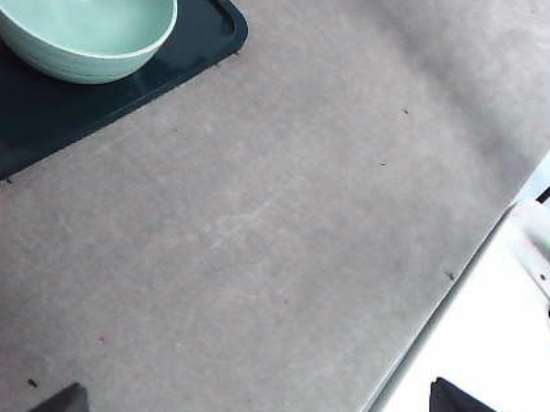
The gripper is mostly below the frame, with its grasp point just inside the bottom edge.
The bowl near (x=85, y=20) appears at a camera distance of 42.4 cm.
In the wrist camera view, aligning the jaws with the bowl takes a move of 12.5 cm left and 7.8 cm up.
